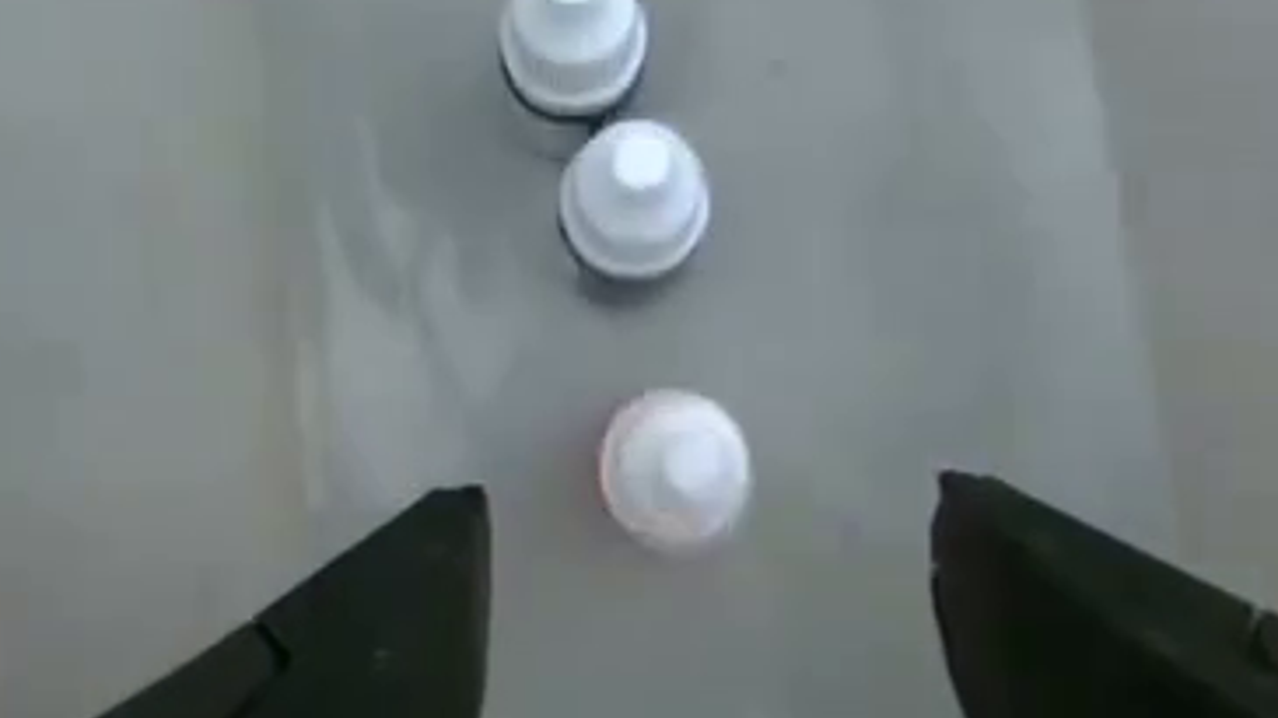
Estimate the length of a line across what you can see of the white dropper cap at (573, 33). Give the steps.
True size ≈ 1.7 cm
Endpoints: (502, 33), (646, 33)
Apparent size = 646 − 502 = 144 px
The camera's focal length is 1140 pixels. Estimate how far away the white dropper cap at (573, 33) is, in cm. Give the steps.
Depth = focal length × true size ÷ apparent size = 1140 × 1.7 ÷ 144 = 13.5 cm
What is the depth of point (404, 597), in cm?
7.8
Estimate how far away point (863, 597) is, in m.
0.162
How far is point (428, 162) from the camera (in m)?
0.169
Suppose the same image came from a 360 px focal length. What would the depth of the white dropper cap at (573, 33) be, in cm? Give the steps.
Depth = focal length × true size ÷ apparent size = 360 × 1.7 ÷ 144 = 4.2 cm
